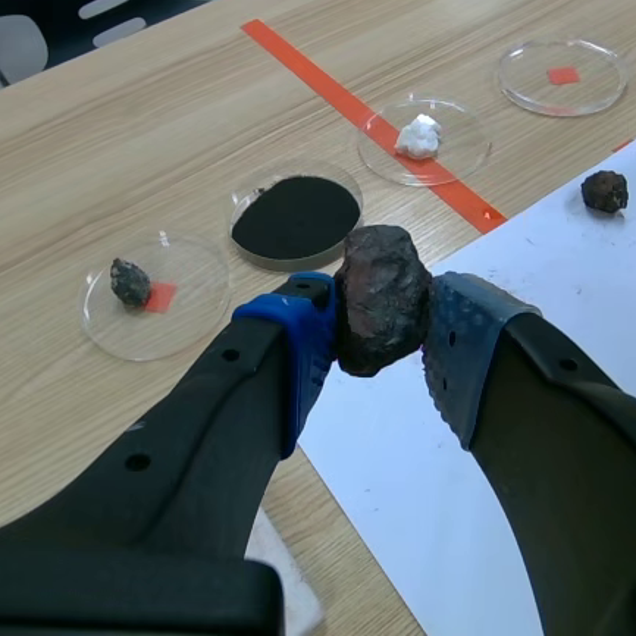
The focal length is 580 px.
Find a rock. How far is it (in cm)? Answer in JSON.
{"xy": [385, 284], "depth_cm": 13.7}
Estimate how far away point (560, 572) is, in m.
0.095
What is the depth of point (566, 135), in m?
0.395
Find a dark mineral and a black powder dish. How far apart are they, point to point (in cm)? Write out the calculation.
Dark mineral: at (607, 187), depth ≈ 33.9 cm
Black powder dish: at (293, 221), depth ≈ 36.9 cm
Difference across the image ≈ 18.7 cm
Depth difference = 36.9 - 33.9 = 3.0 cm
Distance = √(difference across the image² + depth difference²) = √(18.7² + 3.0²) = 18.9 cm
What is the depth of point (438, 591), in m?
0.239
